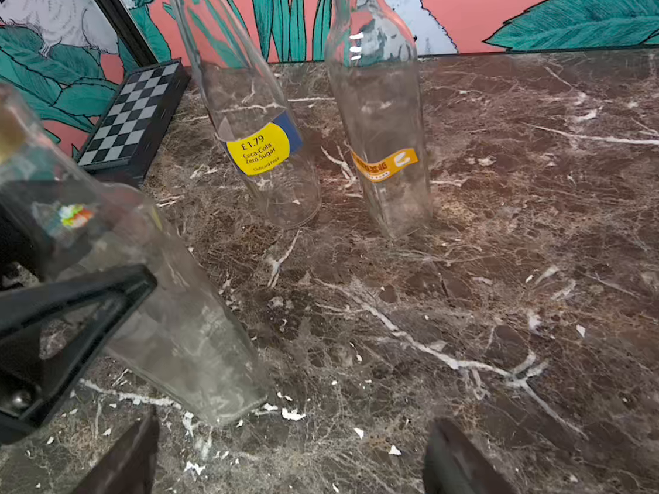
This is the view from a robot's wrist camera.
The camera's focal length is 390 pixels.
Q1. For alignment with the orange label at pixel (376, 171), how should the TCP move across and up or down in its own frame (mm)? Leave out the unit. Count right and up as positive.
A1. [71, -29]

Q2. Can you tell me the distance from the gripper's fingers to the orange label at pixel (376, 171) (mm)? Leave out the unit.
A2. 252

